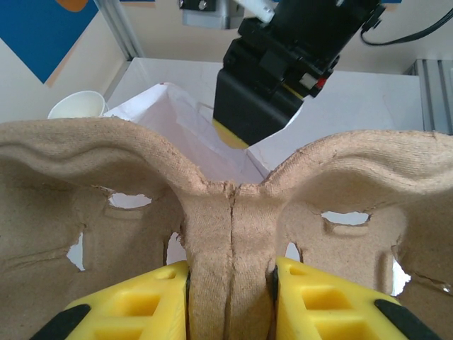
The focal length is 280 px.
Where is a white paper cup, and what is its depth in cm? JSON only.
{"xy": [83, 104], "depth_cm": 42.1}
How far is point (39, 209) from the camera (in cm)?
10.6
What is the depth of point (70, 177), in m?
0.089
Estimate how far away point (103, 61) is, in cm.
71.3
